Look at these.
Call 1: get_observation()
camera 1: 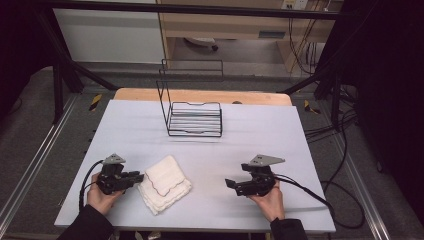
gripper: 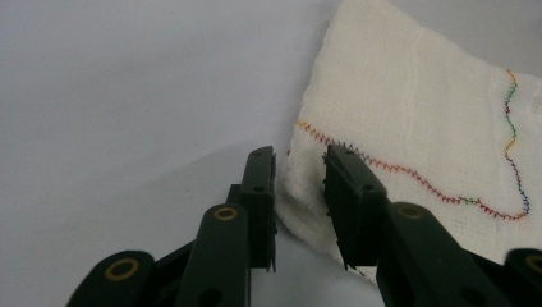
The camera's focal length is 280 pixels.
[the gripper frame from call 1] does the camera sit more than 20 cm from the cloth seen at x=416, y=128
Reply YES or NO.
NO
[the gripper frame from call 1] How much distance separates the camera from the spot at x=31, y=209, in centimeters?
9.2 cm
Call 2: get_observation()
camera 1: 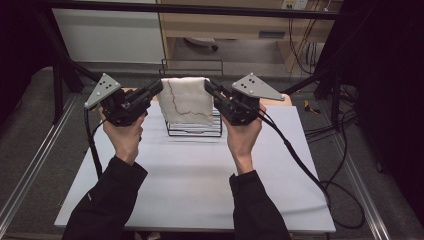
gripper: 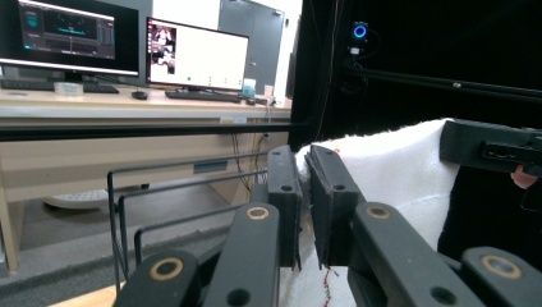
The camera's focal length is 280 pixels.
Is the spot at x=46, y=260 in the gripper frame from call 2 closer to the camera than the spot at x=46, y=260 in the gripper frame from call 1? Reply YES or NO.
NO
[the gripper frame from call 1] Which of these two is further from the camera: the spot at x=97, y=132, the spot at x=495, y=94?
the spot at x=495, y=94
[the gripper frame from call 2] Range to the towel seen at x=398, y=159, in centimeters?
15.6 cm
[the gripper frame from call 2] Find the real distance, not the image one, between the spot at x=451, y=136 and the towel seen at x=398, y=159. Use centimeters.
3.4 cm
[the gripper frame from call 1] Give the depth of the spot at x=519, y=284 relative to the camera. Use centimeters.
5.2 cm
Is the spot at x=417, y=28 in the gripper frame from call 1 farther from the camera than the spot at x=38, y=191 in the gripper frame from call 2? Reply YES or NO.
NO
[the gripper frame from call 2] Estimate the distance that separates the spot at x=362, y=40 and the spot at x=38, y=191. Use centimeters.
161.6 cm
